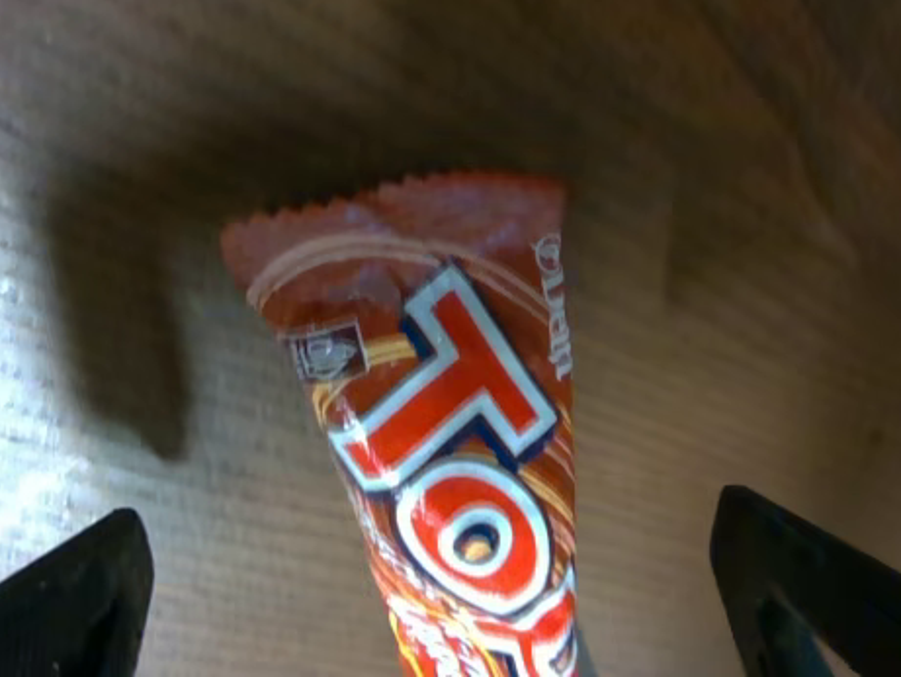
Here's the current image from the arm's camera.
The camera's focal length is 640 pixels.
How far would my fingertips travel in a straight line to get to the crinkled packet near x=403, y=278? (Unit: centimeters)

4.1

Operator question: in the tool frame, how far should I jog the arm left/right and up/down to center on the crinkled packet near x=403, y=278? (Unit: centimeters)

0.2 to the left / 3.9 up

